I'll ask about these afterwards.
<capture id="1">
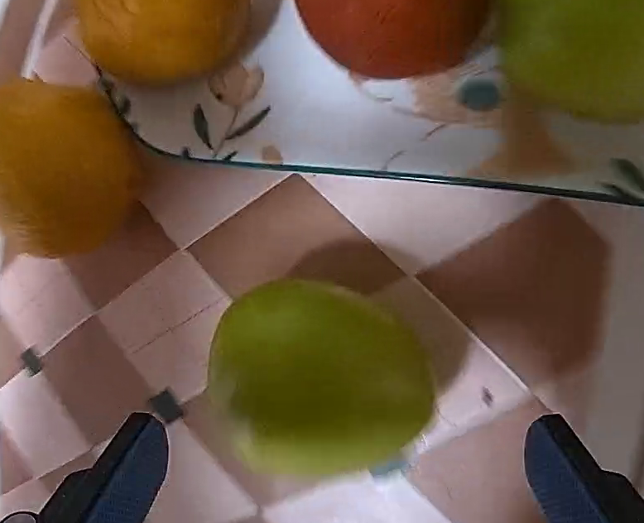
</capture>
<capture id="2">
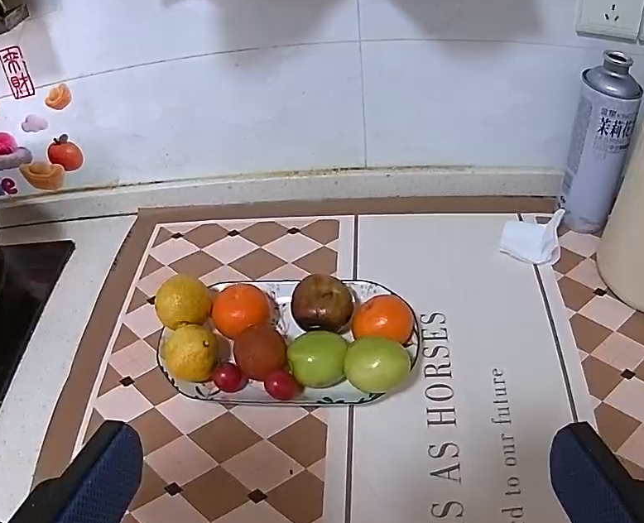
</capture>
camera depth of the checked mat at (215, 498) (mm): 431
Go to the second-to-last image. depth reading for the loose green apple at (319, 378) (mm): 114
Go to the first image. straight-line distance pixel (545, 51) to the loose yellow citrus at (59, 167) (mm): 140
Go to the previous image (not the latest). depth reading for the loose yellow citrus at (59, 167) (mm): 144
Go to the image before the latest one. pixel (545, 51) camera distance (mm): 99
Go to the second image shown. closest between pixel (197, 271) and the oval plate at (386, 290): oval plate at (386, 290)
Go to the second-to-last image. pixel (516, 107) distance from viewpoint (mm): 137
